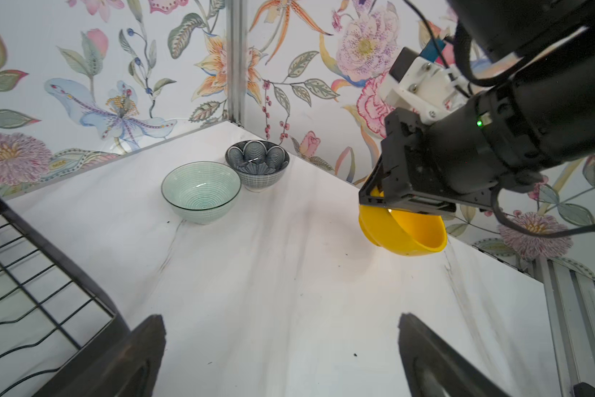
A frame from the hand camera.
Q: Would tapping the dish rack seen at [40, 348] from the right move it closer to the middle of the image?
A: no
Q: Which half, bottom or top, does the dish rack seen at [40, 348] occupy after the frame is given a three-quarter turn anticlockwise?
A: top
